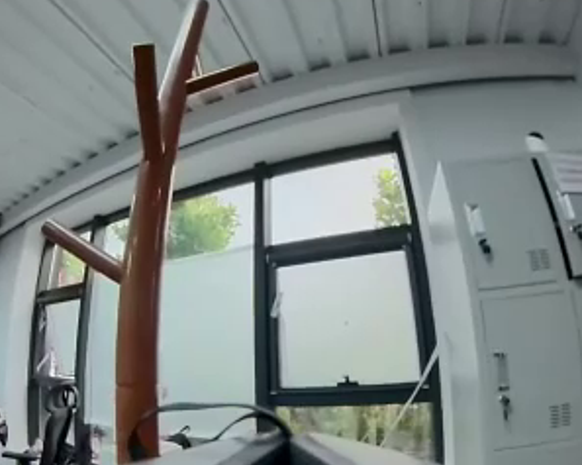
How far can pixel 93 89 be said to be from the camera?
1.721 meters

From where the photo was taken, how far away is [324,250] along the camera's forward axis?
1703mm

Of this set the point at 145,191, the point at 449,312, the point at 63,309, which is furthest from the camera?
the point at 63,309

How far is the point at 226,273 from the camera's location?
188.6 cm

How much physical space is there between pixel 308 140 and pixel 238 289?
107.0 centimetres

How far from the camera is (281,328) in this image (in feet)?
5.358

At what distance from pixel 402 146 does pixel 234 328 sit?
1534 millimetres

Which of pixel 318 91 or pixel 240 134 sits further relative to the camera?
pixel 240 134

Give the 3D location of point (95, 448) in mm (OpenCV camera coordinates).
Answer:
(-1596, 1653, 1700)

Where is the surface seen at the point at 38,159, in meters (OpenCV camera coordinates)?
(-2.232, -0.729, 2.183)

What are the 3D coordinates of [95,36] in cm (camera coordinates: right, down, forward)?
(-110.3, -116.5, 140.7)

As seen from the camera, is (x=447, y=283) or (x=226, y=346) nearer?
(x=447, y=283)

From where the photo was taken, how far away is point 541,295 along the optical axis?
67.7 centimetres

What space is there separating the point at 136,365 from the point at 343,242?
5.133 ft

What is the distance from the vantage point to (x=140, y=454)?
0.151 meters

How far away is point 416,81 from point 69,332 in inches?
132.06

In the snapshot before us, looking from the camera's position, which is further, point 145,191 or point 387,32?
point 387,32

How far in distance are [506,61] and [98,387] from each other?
11.886 ft

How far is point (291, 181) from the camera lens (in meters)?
2.060

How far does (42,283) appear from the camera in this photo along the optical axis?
101.36 inches

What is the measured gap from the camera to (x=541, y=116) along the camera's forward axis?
1.392 meters

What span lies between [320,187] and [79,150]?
202.3 centimetres

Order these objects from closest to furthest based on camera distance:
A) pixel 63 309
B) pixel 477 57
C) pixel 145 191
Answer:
pixel 145 191, pixel 477 57, pixel 63 309
